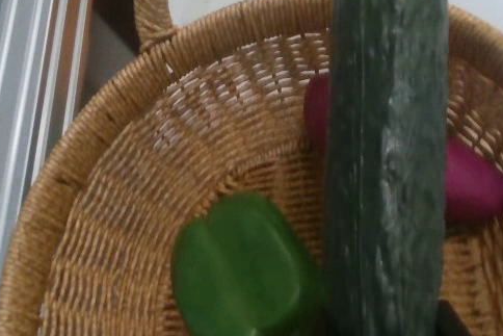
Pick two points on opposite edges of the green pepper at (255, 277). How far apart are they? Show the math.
True size ~ 6.0 cm
Opposite edges: (185, 321), (304, 247)
Size in pixels = sqrt((304 - 185)**2 + (321 - 247)**2) = 140 px
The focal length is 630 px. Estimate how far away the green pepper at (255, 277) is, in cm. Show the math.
Distance from the camera = focal length * true size / size in pixels = 630 * 6.0 / 140 = 27.0 cm
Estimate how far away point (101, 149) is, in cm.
33.6
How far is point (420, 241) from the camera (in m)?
0.16
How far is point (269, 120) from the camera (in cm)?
35.0
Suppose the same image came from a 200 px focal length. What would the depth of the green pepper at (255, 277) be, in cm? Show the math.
Distance from the camera = focal length * true size / size in pixels = 200 * 6.0 / 140 = 8.6 cm
